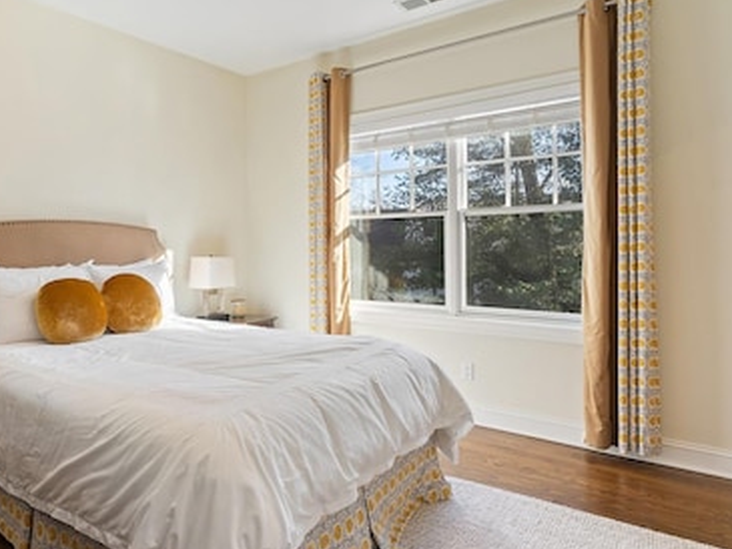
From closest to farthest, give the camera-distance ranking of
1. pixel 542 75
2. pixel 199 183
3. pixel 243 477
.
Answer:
pixel 243 477
pixel 542 75
pixel 199 183

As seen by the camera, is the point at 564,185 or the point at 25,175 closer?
the point at 25,175

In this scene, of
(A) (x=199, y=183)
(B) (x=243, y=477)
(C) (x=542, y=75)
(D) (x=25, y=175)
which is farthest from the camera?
(A) (x=199, y=183)

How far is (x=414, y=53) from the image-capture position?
376cm

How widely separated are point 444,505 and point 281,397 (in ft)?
4.17

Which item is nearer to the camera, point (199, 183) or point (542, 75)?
point (542, 75)

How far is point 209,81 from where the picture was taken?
4.14 metres

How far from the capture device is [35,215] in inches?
113

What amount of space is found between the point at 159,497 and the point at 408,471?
1293 millimetres

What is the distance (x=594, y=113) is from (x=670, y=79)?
0.39 m

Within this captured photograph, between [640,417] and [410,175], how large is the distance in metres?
2.05

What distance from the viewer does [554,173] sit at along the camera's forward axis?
11.6 feet

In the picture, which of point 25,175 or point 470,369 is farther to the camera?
point 470,369

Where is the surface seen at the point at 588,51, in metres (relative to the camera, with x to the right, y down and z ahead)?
(1.18, -1.24, 3.15)

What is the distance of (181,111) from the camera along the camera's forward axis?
389 centimetres

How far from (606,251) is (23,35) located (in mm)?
3578

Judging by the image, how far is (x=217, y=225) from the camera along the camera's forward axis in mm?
4282

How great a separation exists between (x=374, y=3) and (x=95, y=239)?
2.32m

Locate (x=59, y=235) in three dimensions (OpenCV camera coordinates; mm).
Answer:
(-1863, -233, 2891)

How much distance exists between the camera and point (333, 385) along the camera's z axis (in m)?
1.90

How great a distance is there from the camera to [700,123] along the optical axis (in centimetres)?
308

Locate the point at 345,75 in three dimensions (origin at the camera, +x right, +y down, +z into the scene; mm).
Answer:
(-179, -1517, 3975)

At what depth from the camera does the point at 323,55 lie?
4113mm
